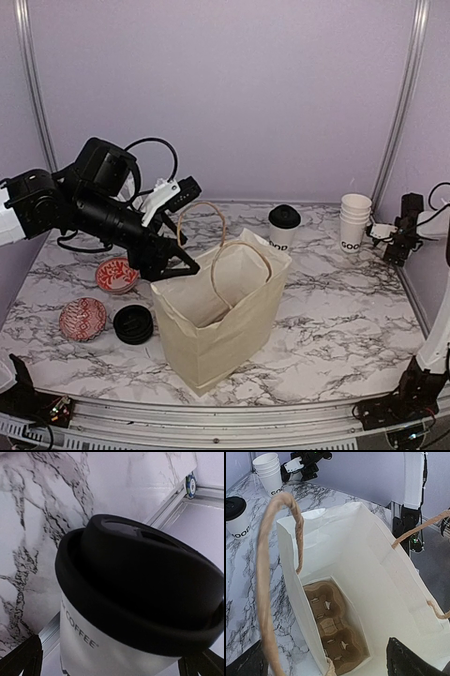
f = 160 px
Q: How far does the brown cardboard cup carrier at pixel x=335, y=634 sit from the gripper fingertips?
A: 251 mm
